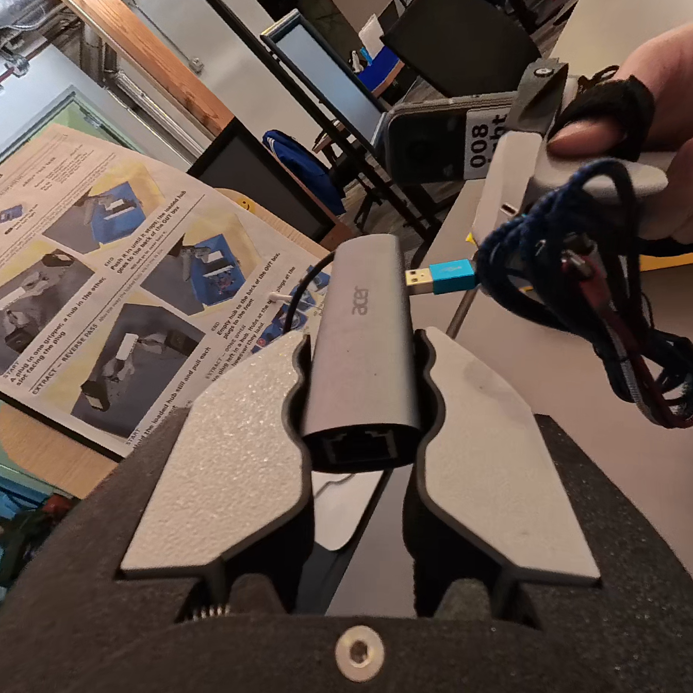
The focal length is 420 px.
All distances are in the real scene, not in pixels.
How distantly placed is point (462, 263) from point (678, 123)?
126mm

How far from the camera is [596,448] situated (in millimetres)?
317

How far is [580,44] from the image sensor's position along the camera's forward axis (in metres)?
0.948

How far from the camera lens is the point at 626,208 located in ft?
0.360

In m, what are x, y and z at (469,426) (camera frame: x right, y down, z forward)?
(0.027, 0.018, 0.087)

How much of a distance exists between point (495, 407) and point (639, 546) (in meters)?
0.037

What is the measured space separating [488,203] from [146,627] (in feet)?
0.494

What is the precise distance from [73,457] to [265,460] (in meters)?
0.375

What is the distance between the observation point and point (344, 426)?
3.52 inches

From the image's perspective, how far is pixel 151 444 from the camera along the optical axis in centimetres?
8.4

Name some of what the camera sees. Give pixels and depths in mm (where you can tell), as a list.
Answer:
- blue braided cable [620, 328]
- blue usb plug [443, 283]: 147 mm
- instruction sheet [84, 296]: 415 mm
- grey hub [363, 344]: 110 mm

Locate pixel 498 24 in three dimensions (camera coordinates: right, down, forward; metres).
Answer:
(0.499, -1.043, 1.378)

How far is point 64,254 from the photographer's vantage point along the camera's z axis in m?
0.432

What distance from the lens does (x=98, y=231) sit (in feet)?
1.459

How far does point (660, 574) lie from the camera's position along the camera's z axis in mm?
59
